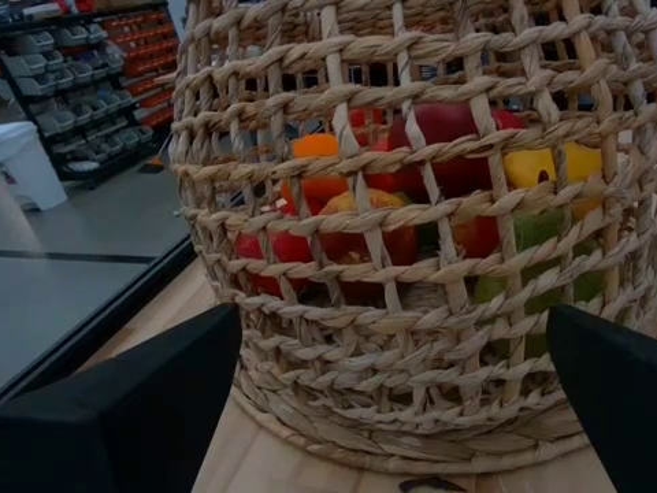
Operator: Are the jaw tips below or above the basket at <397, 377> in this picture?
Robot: Above.
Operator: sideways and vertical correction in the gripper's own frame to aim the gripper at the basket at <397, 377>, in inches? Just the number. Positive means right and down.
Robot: 0.2, 2.7
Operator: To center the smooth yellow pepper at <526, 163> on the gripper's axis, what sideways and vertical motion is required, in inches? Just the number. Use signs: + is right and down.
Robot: 2.4, -1.0
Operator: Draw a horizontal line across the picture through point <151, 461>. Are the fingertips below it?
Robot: No.
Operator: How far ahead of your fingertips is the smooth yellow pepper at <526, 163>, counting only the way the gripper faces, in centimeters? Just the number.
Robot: 10.0
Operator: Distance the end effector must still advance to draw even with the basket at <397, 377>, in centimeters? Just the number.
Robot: 7.6
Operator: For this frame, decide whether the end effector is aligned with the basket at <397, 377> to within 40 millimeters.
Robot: No.
